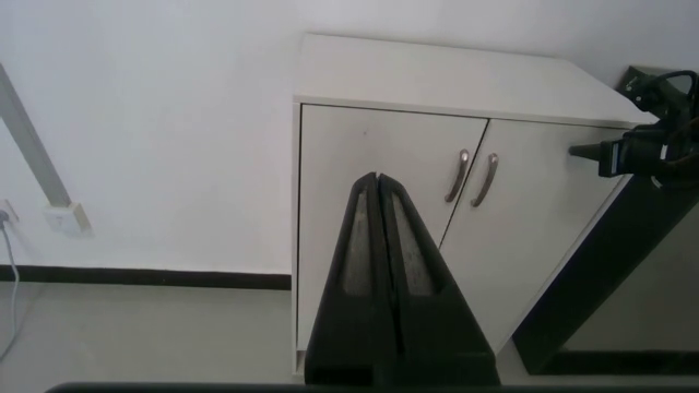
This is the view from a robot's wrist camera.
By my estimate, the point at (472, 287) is 656 millimeters from the camera.
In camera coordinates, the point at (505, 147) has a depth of 463 millimeters.
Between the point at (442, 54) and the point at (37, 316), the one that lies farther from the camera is the point at (37, 316).
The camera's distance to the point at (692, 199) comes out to 534 millimeters.
